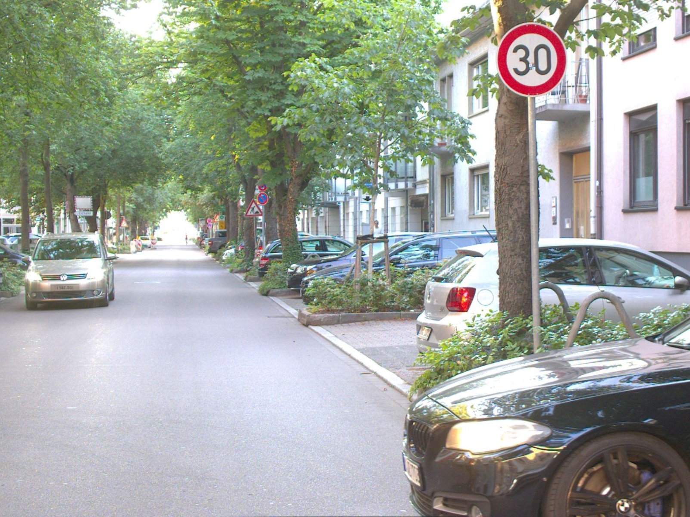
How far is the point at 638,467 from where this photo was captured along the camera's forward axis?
257 inches

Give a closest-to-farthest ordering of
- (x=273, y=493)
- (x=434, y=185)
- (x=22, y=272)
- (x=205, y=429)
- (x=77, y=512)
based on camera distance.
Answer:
(x=77, y=512)
(x=273, y=493)
(x=205, y=429)
(x=22, y=272)
(x=434, y=185)

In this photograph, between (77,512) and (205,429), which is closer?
(77,512)

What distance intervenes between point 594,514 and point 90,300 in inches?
1133

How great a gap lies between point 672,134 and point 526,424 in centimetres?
2147

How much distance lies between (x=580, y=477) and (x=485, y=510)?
1.49ft

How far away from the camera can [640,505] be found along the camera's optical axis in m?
6.52

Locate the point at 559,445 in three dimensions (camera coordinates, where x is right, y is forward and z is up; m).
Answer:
(0.94, 6.46, -0.81)

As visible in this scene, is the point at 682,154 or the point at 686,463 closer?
the point at 686,463

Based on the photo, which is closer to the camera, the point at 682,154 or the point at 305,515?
the point at 305,515

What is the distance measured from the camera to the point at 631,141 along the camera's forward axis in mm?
29657

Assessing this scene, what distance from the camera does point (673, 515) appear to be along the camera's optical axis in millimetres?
6697

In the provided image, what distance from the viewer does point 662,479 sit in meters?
6.76

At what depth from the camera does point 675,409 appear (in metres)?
6.49

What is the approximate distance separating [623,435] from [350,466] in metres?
3.77

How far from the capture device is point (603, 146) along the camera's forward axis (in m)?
31.6

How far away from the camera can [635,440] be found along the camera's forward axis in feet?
21.0

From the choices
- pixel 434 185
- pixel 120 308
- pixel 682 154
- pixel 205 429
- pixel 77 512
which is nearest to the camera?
pixel 77 512

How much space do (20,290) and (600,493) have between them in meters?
33.0

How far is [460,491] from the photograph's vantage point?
264 inches

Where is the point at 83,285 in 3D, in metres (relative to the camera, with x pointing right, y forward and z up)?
(-5.61, 31.73, -0.58)

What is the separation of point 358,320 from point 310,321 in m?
2.18

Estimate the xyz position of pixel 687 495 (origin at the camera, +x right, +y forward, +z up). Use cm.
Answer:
(150, 648, -103)
